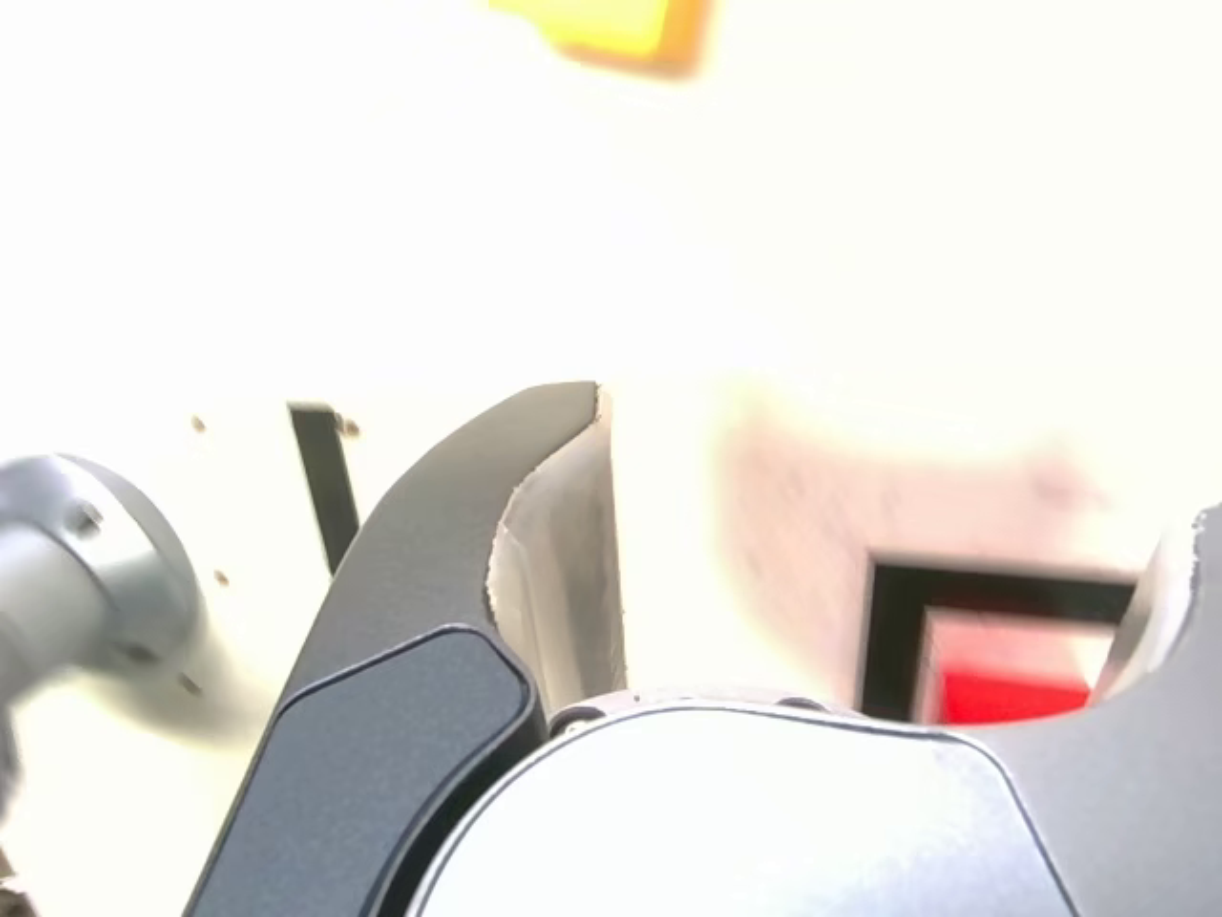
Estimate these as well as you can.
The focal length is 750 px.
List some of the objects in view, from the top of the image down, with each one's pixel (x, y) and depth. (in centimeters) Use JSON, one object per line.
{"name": "black square frame", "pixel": [900, 597], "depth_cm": 21.9}
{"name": "red block", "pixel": [967, 696], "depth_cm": 22.2}

